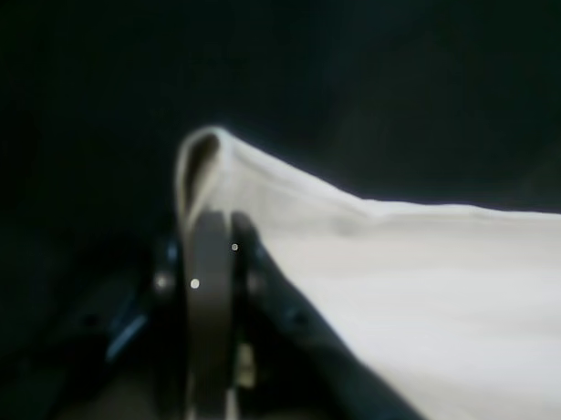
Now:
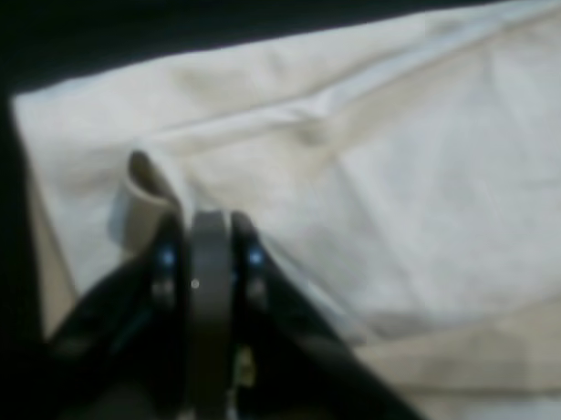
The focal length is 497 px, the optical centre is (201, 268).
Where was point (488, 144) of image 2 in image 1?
out of view
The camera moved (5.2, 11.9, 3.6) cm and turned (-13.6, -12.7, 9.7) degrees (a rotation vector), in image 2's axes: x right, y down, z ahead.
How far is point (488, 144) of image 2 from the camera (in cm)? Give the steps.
In image 1: out of view, so can't triangulate
Estimated depth ≈ 12.6 cm
